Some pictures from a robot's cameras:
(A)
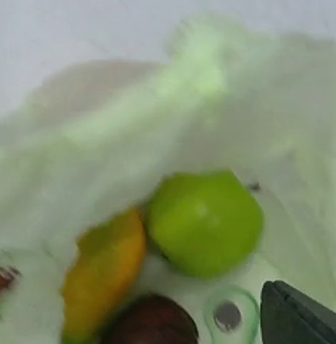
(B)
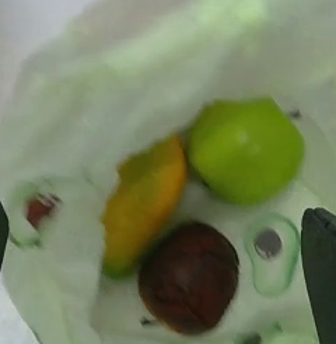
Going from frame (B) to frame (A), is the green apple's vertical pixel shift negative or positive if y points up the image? Negative.
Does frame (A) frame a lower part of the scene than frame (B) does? No.
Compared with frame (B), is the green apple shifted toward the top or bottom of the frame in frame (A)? Bottom.
